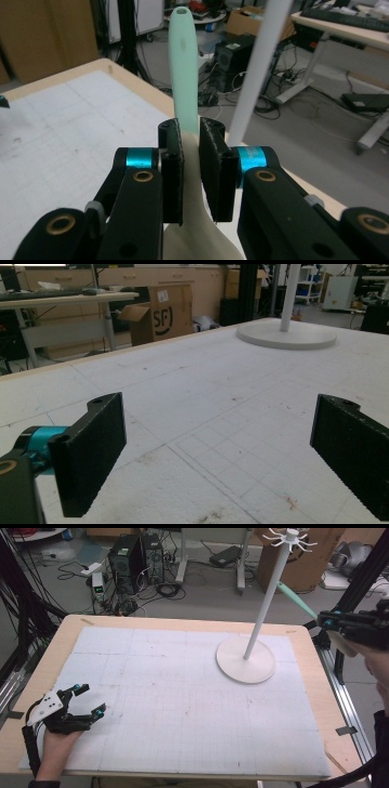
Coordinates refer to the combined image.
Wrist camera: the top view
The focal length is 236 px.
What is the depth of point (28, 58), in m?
1.77
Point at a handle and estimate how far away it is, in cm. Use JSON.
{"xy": [183, 65], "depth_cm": 14.0}
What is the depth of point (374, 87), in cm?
201.0
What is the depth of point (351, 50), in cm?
151.1
